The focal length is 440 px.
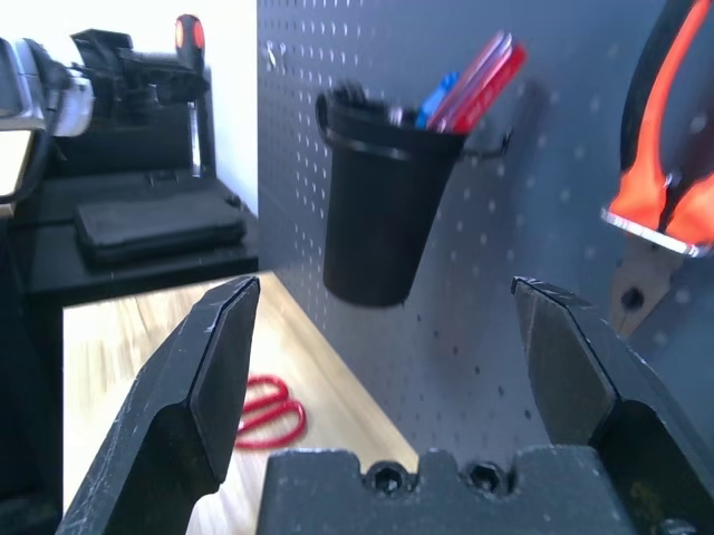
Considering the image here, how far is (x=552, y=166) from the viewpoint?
254 millimetres

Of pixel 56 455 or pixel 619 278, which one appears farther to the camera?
pixel 56 455

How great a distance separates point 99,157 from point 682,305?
1471mm

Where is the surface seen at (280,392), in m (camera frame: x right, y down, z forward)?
(-0.077, 0.137, 0.473)

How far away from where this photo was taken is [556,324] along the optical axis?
100 mm

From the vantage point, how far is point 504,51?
0.236 m

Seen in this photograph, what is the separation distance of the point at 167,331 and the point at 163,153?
1.013m

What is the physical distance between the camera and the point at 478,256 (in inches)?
12.43

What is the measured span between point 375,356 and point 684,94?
1.114 feet

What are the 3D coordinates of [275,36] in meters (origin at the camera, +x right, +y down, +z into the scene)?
(-0.100, -0.293, 0.563)

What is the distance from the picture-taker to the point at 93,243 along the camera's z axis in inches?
33.47

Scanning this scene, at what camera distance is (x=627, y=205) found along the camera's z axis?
188mm

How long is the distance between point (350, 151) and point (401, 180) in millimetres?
32

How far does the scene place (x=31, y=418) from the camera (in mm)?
705

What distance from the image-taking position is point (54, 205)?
112.3 cm

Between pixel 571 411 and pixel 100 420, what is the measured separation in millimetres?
449

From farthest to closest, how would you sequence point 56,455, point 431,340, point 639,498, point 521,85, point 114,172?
point 114,172
point 56,455
point 431,340
point 521,85
point 639,498

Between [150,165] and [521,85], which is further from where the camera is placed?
[150,165]

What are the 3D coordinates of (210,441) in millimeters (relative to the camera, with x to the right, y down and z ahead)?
(-28, 34, 86)

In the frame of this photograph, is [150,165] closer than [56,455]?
No

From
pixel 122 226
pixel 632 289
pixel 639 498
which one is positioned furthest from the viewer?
pixel 122 226

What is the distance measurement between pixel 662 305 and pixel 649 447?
175 millimetres

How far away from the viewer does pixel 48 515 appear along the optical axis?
32.74 inches
